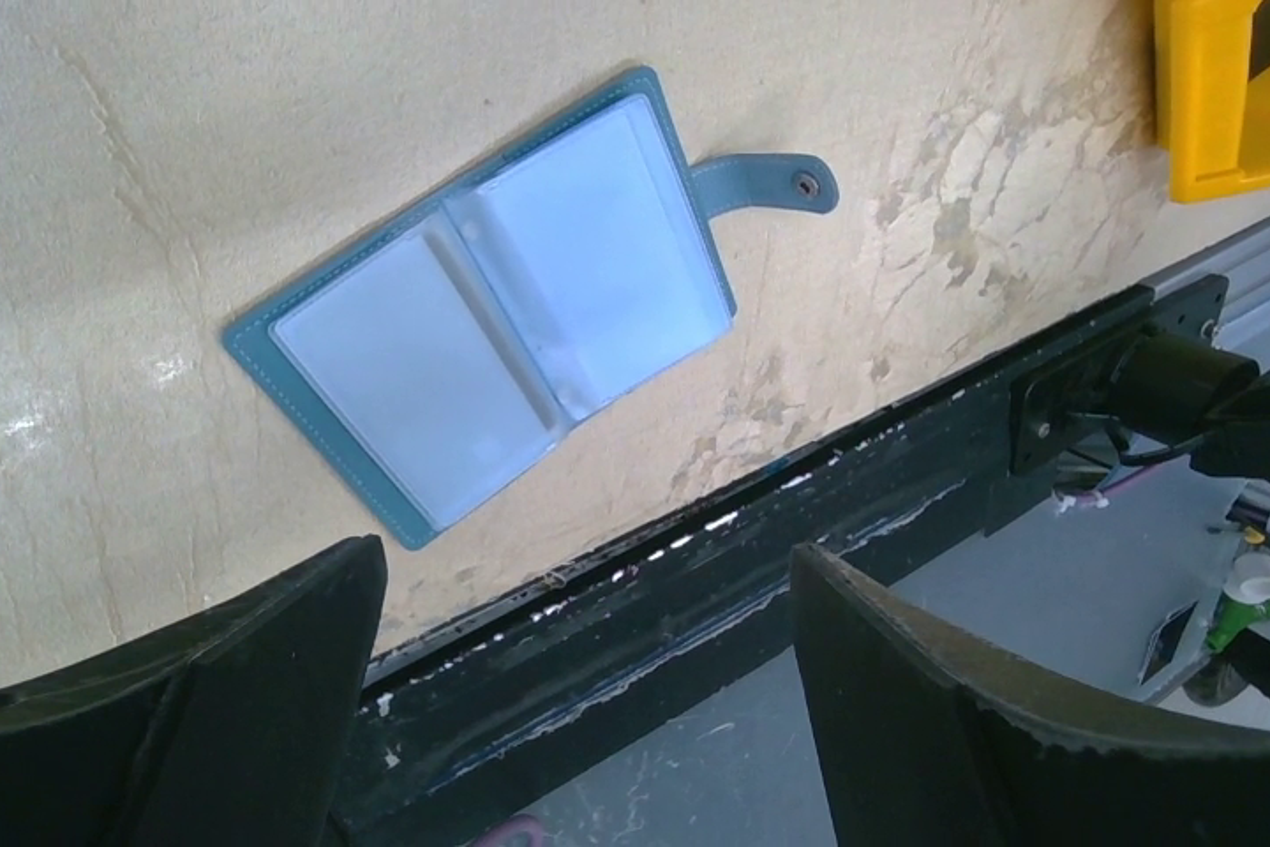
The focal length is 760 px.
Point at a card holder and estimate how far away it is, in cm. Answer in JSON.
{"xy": [537, 290], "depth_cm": 25.4}
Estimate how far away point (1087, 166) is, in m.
0.390
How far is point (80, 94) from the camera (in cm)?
18.1
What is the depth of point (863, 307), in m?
0.352
